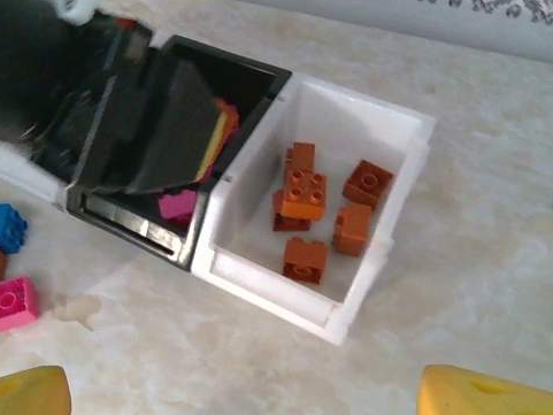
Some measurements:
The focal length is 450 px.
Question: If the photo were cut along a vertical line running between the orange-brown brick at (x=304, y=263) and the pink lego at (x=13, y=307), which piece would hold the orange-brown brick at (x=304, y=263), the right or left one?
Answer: Right.

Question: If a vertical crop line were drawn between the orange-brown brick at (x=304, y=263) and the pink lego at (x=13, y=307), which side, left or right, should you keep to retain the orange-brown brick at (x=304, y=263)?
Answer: Right.

